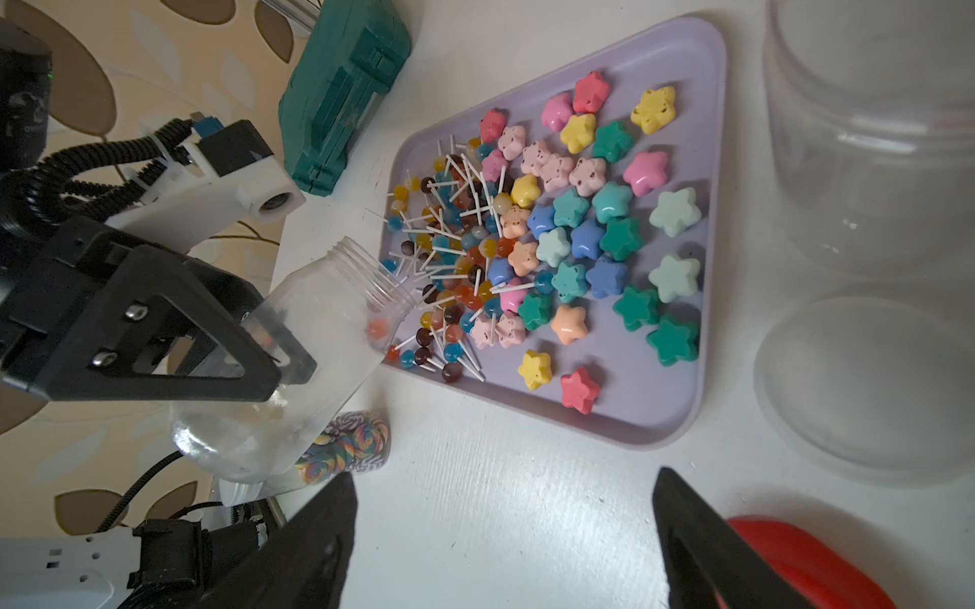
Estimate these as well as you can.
### gripper has to go right for the candies @ (x=523, y=259)? (Y/N)
Y

### State whether the lavender tray @ (x=639, y=411) appears left or right of the gripper. Tell me briefly.
Pretty sure it's right.

### How much do I need to move up or down, in my own frame, to center the gripper on the candies @ (x=523, y=259)? Tell me briefly.
I'd say 6 mm up.

### How far does the hand have to reach forward to get level with the candies @ (x=523, y=259)? Tell me briefly.
Something like 156 mm.

### If the end effector travels 37 mm straight along where it's pointed, does it stop short of the lavender tray @ (x=639, y=411)? (Y/N)
Y

